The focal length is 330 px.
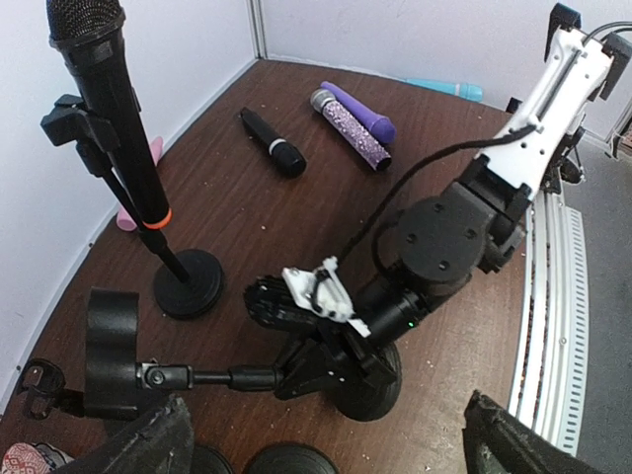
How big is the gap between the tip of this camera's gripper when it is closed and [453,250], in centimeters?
14.3

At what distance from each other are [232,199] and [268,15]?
0.599 m

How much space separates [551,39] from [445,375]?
0.410 metres

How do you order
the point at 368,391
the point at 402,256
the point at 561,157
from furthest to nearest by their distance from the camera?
the point at 561,157 → the point at 368,391 → the point at 402,256

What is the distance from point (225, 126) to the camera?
651mm

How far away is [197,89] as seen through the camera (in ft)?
2.221

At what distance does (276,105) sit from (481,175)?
21.60 inches

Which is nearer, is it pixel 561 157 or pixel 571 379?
pixel 571 379

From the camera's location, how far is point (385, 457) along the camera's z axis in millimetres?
334

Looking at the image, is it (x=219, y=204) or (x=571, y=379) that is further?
(x=219, y=204)

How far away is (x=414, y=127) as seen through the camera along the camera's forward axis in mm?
635

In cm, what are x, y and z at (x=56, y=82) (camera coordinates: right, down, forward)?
(-41.2, -25.2, 35.3)

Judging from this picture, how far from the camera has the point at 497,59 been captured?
64.8 centimetres

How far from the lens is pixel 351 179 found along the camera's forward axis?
0.559 m

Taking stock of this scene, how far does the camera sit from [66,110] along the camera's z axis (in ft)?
0.613

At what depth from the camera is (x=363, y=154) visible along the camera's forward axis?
564 mm

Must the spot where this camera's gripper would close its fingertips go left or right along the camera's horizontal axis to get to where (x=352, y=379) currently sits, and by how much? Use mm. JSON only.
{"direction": "right", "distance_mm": 21}

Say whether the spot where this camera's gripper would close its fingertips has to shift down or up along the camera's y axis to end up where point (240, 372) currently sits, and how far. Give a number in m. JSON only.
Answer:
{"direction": "down", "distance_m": 0.054}

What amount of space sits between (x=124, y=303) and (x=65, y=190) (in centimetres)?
39.6

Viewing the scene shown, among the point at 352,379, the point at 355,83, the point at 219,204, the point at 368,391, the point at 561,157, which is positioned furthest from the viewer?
the point at 355,83

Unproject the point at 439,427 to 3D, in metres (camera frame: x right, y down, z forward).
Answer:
(0.140, 0.219, 0.349)

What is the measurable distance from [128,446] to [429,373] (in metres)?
0.388

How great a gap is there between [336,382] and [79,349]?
411mm

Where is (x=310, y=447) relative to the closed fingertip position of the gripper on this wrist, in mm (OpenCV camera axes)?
(-18, 182, 249)

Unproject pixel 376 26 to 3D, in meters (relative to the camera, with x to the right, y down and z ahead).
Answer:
(0.129, -0.549, 0.698)

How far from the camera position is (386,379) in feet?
0.841

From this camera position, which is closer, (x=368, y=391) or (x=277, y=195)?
(x=368, y=391)
